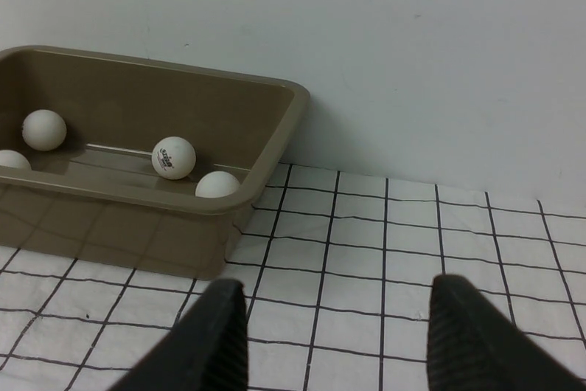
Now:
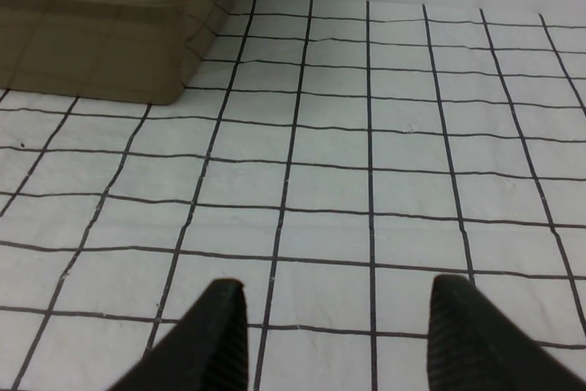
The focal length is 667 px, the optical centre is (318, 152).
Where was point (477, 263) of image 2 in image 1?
out of view
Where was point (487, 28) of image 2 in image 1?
[491, 213]
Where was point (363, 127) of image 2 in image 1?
[377, 312]
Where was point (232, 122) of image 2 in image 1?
[264, 301]
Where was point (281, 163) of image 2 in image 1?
[305, 346]
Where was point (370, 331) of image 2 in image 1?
out of view
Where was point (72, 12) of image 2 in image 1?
[142, 210]
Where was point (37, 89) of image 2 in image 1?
[102, 260]
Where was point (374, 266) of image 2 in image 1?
out of view
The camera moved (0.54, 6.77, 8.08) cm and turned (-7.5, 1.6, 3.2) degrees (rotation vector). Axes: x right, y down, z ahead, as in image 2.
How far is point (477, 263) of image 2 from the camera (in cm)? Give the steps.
Match in image 1: out of view, so can't triangulate
Depth ≈ 34.0 cm
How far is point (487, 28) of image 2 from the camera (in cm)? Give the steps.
Match in image 1: (491, 213)
Lens distortion: small
Without the rotation = (491, 213) rotated by (7.5, -1.6, -3.2) degrees = (472, 116)
Shift in y = 116 - 28 = 88 px
Pixels from centre = 116 - 152 = -36 px
Depth = (focal length * move down - pixels from centre * move ahead) / shift = (667 * 6.77 - (-36) * 8.08) / 88 = (4515.59 - (-290.88)) / 88 = 4806.47 / 88 = 54.6 cm
